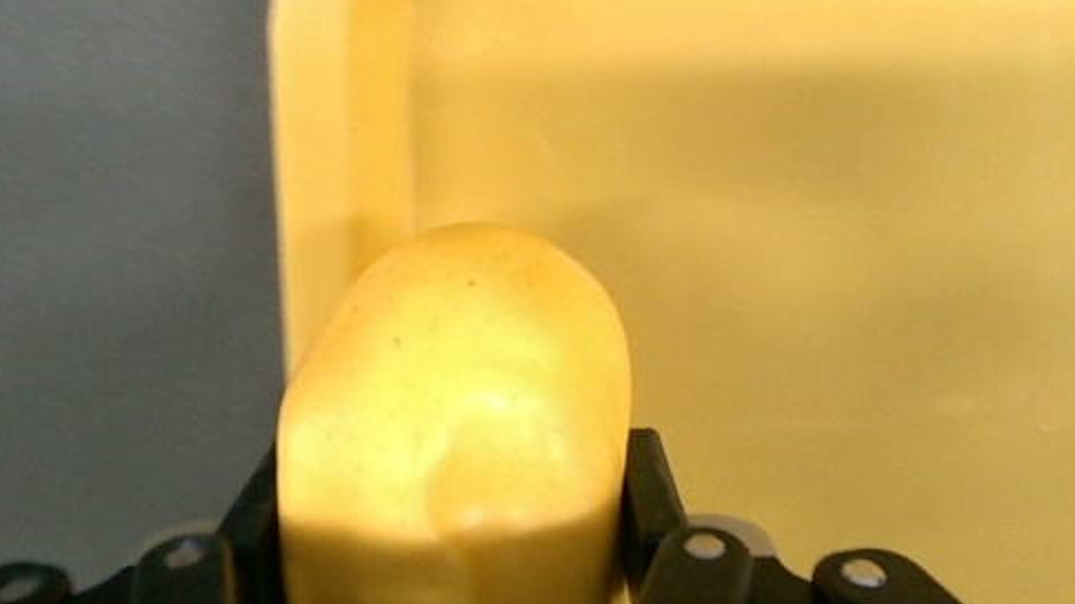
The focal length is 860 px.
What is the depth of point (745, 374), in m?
0.214
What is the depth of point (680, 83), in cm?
19.5
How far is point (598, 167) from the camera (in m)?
0.198
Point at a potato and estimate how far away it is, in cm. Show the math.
Location: (458, 476)
Endpoints: (276, 466), (625, 466)
Span in the image = 625 − 276 = 349 px
True span ≈ 5.3 cm
Depth = focal length × true span / span in the image = 860 × 5.3 / 349 = 13.1 cm
